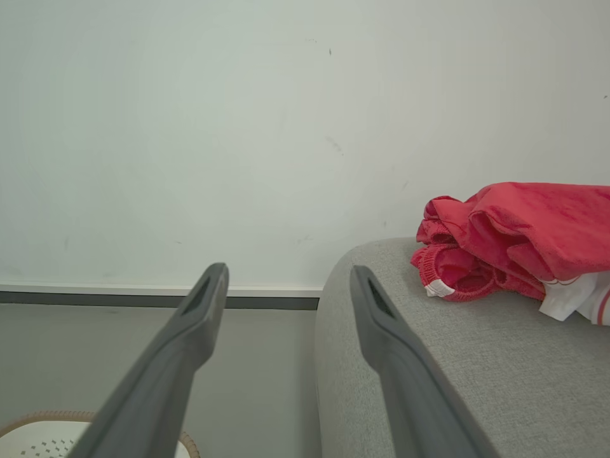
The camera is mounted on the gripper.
Question: Is the distance from the camera to pixel (443, 277) smaller than the distance from the camera to pixel (548, 175)?
Answer: Yes

Question: Which of pixel (86, 48) or pixel (171, 291) is the shorter distance from the camera?
Answer: Pixel (86, 48), it seems.

Question: Find the depth of pixel (251, 375).
Answer: I'd estimate 24.9 in.

Question: How far into the scene is pixel (22, 356), counting from the camera?
Answer: Estimated at 25.2 in.

Question: What depth does the camera see pixel (333, 210) at?
Answer: 27.9 in or so.

Question: how far is pixel (86, 48) from pixel (333, 210) in real life
Answer: I'd say 22.4 in.

